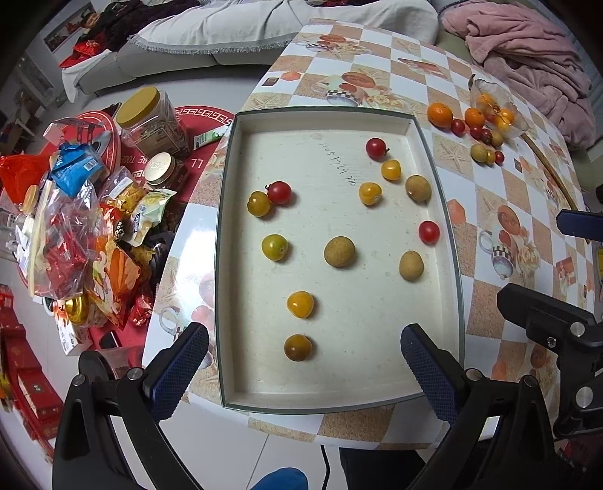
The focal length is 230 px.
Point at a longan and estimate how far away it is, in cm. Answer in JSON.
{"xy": [339, 251], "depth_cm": 18.9}
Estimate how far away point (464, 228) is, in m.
0.22
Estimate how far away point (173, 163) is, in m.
0.40
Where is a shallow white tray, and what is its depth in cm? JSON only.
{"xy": [339, 392], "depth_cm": 18.3}
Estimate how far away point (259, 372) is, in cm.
18.8
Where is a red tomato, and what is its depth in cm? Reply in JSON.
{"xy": [376, 148], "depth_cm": 21.9}
